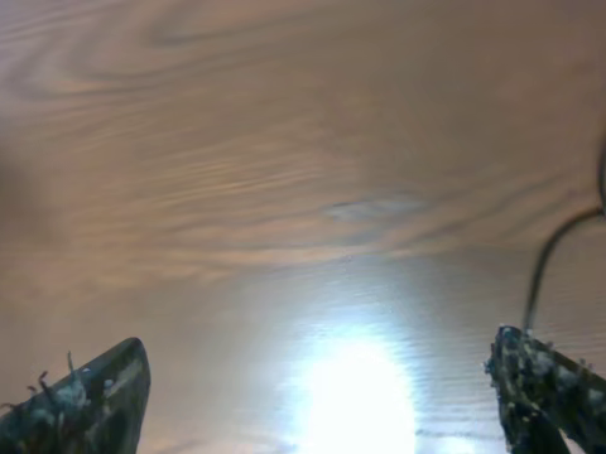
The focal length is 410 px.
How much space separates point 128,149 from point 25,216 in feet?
0.569

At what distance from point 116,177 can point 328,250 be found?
0.248 meters

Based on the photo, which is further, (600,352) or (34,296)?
(34,296)

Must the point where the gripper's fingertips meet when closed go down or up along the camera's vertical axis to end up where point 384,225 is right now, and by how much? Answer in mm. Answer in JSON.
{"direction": "up", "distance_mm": 36}

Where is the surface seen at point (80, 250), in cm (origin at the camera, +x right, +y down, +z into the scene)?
(-25.7, 2.7, 47.4)

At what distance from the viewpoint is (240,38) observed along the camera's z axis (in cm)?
38.4

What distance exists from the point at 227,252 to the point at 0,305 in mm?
340

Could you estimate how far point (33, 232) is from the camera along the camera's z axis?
0.494m

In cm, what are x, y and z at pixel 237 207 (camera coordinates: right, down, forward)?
(-6.3, -1.9, 40.3)

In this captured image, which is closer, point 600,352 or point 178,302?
point 600,352

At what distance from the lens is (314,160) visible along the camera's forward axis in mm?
374

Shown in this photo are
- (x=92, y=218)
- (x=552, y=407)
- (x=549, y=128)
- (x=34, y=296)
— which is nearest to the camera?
(x=552, y=407)

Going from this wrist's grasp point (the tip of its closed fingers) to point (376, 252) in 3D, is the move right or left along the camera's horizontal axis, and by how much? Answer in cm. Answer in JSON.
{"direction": "right", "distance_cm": 6.5}

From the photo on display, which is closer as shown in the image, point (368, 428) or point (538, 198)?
point (538, 198)

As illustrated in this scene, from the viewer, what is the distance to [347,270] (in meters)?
0.374

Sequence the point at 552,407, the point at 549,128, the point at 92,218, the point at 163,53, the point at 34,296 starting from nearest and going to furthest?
the point at 552,407 → the point at 549,128 → the point at 163,53 → the point at 92,218 → the point at 34,296

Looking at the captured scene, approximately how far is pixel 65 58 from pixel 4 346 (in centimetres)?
37.2

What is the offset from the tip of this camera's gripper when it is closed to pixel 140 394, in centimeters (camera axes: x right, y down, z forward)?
(-3.9, 0.5, 0.2)

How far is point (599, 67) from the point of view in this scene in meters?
0.297

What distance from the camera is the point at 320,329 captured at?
389 mm

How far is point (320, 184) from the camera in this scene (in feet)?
1.228

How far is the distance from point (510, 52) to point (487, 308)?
206 mm

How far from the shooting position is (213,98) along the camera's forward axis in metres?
0.400

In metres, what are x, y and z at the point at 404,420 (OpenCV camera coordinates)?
(0.093, 0.178, 0.373)

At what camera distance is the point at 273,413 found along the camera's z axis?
0.416 m

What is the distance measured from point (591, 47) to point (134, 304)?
485 mm

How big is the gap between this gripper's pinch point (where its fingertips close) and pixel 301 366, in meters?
0.322
